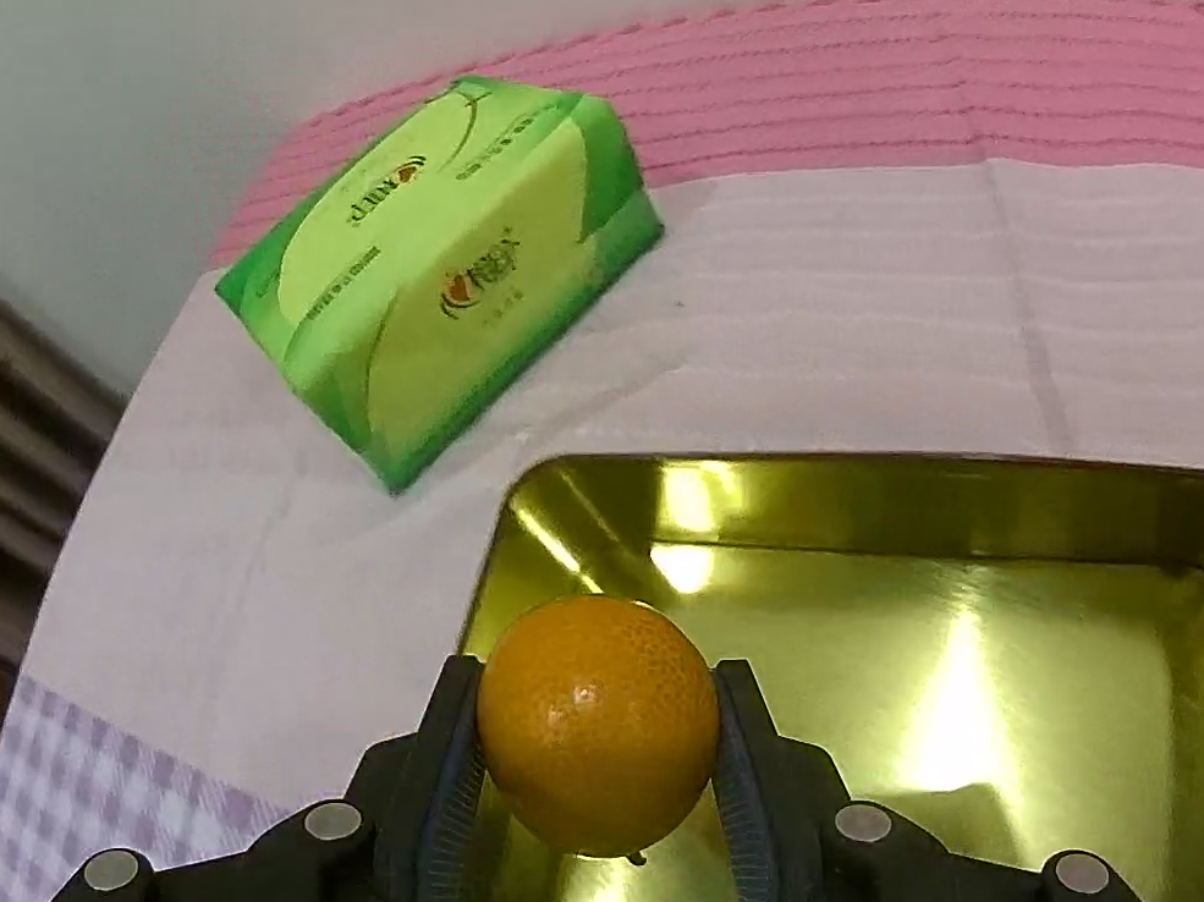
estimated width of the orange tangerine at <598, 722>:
1.3 inches
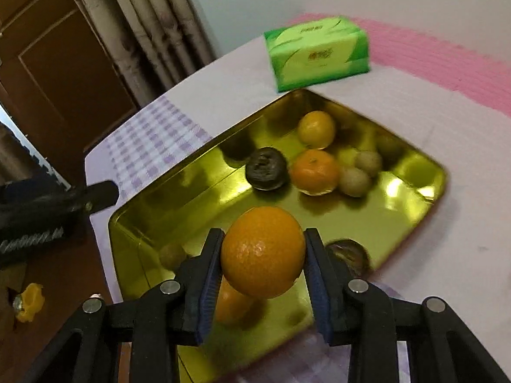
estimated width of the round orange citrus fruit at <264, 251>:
1.3 inches
